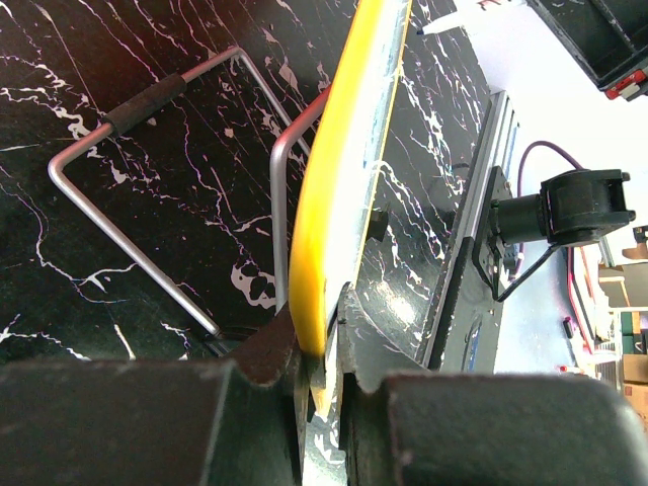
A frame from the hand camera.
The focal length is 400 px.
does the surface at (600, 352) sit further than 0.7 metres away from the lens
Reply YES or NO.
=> YES
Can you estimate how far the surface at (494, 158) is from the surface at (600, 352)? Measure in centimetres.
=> 68.5 centimetres
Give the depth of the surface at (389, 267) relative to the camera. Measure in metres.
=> 0.356 metres
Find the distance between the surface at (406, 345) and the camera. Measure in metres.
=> 0.359 metres
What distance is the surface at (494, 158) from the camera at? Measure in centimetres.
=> 60.8 centimetres
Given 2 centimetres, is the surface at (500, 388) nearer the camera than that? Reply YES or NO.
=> NO
